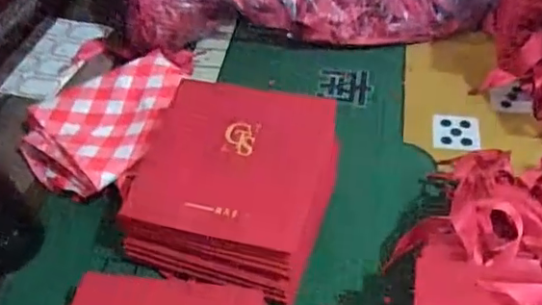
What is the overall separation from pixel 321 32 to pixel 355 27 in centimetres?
3.8

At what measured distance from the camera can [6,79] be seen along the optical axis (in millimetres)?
645

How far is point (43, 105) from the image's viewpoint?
1.883ft

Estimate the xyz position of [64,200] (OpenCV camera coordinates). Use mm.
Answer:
(-185, 43, 517)

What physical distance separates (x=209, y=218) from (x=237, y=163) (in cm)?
5.0

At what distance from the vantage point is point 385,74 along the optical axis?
61.8cm

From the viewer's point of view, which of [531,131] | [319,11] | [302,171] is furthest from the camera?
[319,11]

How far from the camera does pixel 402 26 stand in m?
0.63

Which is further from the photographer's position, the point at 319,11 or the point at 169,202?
the point at 319,11

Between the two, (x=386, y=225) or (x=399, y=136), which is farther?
(x=399, y=136)

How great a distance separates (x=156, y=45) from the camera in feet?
2.06

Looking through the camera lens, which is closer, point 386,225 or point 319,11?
point 386,225

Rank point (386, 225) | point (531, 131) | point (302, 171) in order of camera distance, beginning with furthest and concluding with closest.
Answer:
1. point (531, 131)
2. point (386, 225)
3. point (302, 171)

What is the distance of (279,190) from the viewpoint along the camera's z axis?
1.448ft

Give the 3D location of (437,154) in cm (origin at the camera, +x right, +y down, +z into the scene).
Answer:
(15.6, 0.2, 54.1)

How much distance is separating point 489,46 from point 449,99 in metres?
0.10

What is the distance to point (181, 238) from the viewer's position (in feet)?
1.43

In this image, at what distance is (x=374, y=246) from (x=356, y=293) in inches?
1.77

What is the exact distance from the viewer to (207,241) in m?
0.43

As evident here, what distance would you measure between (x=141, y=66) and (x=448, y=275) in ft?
1.23

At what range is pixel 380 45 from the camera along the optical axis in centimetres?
64.6

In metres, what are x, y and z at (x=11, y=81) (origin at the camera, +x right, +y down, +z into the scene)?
(-0.291, -0.080, 0.646)

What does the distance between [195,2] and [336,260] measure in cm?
32.0
